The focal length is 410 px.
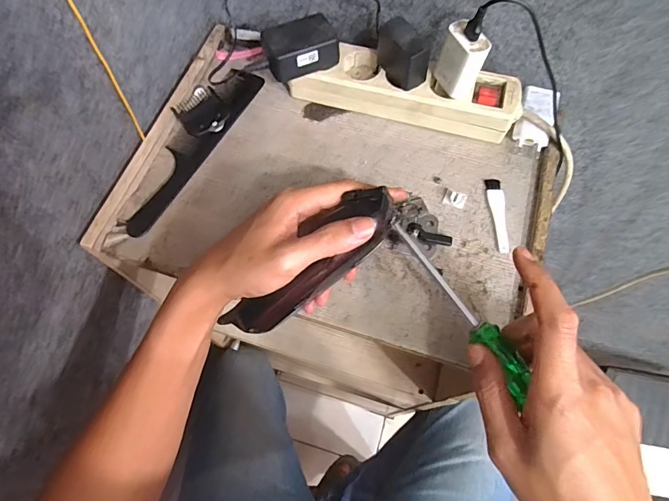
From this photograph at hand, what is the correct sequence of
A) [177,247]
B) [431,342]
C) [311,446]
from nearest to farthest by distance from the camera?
[431,342], [177,247], [311,446]

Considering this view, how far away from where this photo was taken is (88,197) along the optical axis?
376 millimetres

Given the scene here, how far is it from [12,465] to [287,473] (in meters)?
0.355

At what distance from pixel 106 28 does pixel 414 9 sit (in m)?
0.274

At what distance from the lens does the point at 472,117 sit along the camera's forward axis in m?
0.400

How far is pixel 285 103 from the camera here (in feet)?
1.465

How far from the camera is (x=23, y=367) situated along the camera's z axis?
0.359 m

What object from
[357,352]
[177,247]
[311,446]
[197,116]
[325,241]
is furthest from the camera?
[311,446]

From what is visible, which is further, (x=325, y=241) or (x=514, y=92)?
(x=514, y=92)

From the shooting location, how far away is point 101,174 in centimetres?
38.4

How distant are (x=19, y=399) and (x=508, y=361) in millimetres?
412

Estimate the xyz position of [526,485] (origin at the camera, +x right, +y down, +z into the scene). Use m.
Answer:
(0.111, 0.137, 0.238)

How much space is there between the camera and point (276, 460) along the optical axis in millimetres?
618

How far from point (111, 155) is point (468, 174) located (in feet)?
1.123

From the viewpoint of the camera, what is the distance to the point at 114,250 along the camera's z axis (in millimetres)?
380

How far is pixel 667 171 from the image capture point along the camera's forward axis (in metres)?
0.476

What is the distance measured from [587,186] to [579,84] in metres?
0.167

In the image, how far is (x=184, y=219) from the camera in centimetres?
39.5

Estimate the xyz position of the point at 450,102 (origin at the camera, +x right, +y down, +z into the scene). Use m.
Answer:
(0.111, -0.142, 0.396)

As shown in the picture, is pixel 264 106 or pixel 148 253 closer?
pixel 148 253

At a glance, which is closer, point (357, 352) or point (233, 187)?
point (233, 187)

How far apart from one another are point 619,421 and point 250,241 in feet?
0.853

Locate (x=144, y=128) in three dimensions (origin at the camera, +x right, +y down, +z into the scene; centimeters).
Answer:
(-19.2, -12.3, 41.9)
